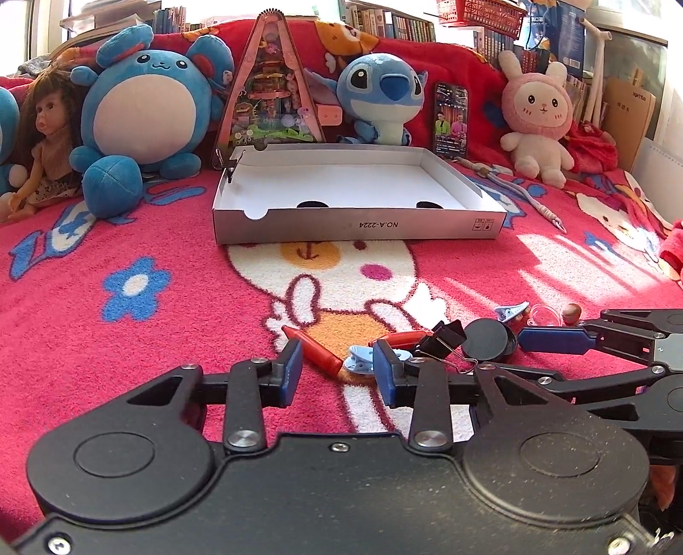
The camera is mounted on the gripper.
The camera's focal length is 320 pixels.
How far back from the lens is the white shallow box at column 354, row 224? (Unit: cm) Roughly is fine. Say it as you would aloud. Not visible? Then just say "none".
twenty-eight centimetres

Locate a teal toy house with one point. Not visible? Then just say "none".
none

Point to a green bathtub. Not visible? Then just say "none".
none

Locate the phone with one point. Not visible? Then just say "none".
column 450, row 122

